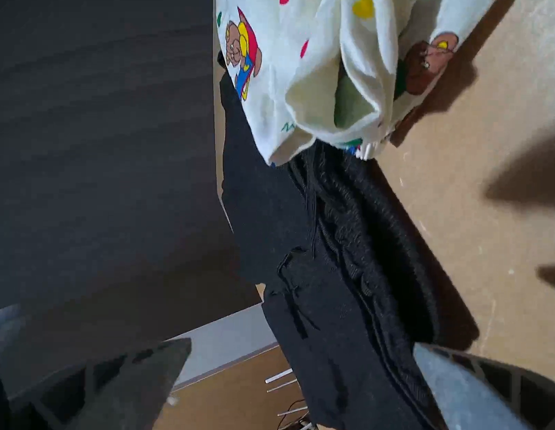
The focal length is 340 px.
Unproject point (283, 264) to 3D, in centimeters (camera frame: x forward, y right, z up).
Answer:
(37.5, 0.5, -5.4)

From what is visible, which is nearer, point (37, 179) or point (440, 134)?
point (440, 134)

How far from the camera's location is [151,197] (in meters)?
1.567

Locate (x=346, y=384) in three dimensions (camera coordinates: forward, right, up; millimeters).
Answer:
(315, 69, -170)

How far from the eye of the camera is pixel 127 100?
1077 millimetres

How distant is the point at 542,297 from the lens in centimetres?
12.2

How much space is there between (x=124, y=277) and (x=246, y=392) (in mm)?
1102

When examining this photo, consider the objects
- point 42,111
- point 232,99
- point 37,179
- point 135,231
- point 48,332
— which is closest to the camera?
point 232,99

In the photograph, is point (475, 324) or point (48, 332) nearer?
point (475, 324)

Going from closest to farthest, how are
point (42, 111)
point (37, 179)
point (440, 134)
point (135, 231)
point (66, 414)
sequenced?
point (66, 414) → point (440, 134) → point (42, 111) → point (37, 179) → point (135, 231)

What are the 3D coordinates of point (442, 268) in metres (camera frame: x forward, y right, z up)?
(0.176, 0.092, -0.028)

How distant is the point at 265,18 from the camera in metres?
0.158

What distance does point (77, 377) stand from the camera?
70mm

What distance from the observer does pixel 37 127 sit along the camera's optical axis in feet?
3.300

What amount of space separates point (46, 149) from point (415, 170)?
126.6 centimetres

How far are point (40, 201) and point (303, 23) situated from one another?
1501mm

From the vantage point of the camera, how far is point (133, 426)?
0.075 metres

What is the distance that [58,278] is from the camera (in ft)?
6.097

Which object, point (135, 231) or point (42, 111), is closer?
point (42, 111)

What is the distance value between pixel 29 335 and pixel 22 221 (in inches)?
51.06

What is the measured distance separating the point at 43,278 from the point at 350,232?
6.948 feet

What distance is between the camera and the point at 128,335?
2185 millimetres

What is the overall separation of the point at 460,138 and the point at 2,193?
149.2 centimetres
